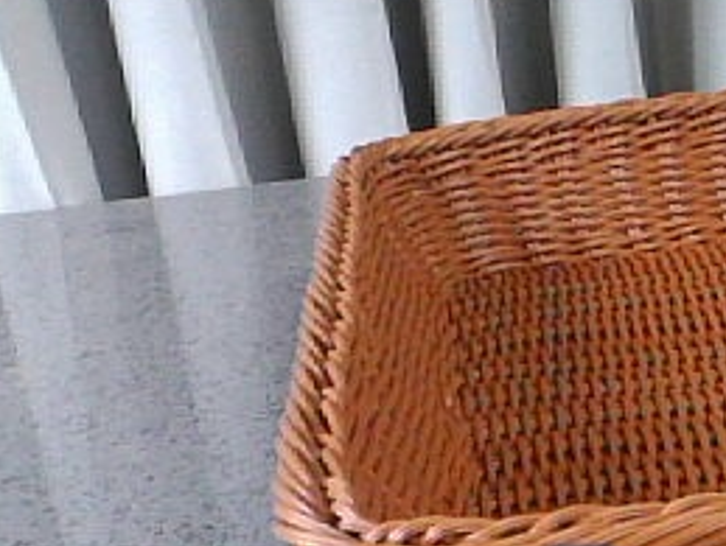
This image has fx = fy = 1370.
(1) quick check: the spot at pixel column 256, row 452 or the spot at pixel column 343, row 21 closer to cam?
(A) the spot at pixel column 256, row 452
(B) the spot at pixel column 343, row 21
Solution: (A)
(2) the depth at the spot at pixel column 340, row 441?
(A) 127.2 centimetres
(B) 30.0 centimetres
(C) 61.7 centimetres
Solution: (B)
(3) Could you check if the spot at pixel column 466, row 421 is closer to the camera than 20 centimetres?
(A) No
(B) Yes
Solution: (A)
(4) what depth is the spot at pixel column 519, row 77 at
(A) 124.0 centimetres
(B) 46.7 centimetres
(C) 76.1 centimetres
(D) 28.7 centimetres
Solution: (C)
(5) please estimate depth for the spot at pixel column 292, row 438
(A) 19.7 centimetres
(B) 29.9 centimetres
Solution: (B)
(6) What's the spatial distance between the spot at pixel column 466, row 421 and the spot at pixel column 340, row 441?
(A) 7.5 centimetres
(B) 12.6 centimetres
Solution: (B)
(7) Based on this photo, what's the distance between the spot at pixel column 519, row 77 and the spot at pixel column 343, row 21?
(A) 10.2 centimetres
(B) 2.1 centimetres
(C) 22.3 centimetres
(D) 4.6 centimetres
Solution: (A)
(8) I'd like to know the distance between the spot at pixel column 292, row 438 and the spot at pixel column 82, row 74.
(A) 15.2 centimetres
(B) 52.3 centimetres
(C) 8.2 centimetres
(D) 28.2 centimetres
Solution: (B)
